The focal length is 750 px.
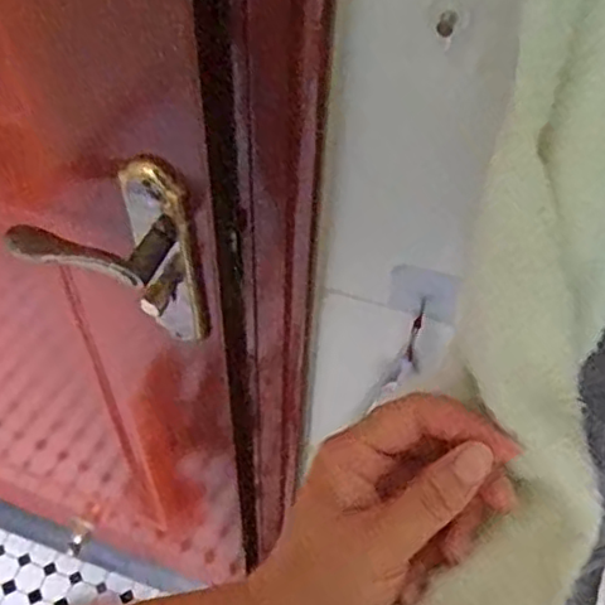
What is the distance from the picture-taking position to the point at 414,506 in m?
0.280

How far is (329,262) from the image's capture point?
57.4 cm

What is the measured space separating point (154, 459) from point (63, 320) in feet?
1.240

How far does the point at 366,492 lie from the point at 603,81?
17.3 centimetres

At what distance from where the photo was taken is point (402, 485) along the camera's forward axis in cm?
29.0

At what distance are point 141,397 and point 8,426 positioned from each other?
10.99 inches

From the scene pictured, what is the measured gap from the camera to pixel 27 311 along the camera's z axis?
166.1cm

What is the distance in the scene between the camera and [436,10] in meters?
0.387

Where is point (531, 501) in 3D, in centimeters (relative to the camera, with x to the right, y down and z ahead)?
(9.1, 7.9, 29.6)

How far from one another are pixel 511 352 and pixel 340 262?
0.997 ft

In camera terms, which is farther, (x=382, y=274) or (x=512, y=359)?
(x=382, y=274)

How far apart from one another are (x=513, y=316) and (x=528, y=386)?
28mm

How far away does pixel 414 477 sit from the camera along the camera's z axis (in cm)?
28.9

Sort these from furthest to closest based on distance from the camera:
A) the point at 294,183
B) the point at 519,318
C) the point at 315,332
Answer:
the point at 315,332, the point at 294,183, the point at 519,318

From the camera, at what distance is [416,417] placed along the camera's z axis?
0.293 metres

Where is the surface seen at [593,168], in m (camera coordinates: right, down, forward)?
(0.106, -0.049, 0.269)

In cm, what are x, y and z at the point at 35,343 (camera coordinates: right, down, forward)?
(-57.6, 8.9, 167.2)

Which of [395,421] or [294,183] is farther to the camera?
[294,183]

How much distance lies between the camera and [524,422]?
280 mm

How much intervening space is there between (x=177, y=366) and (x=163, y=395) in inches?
2.54

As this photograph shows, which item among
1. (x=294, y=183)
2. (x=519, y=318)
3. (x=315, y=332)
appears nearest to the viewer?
(x=519, y=318)

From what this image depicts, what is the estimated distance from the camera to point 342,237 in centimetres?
55.0

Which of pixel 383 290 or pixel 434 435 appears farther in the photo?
pixel 383 290
